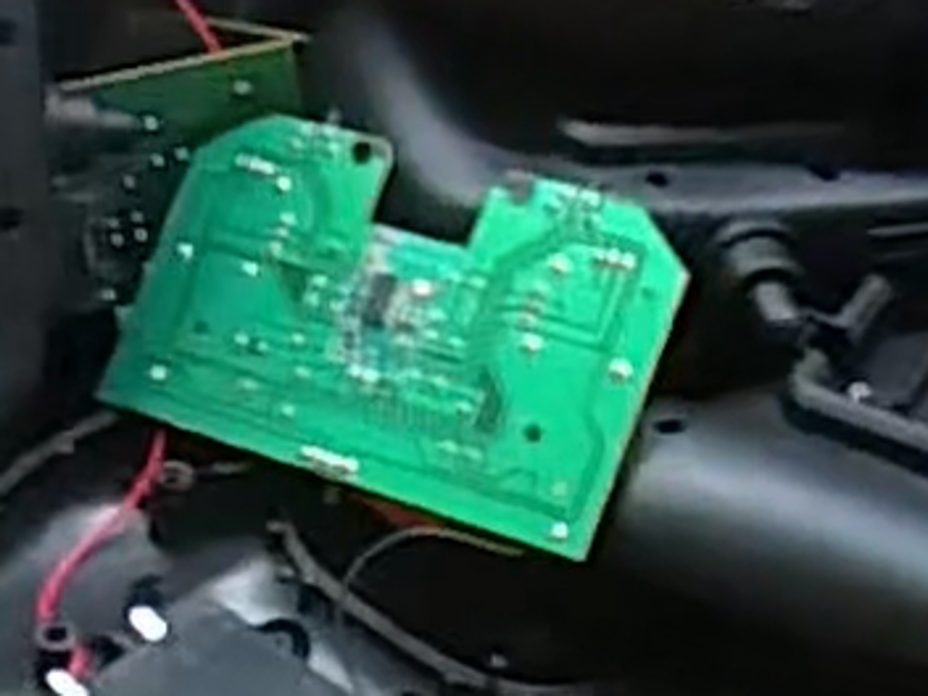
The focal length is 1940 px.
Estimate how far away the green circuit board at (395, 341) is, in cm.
30.9
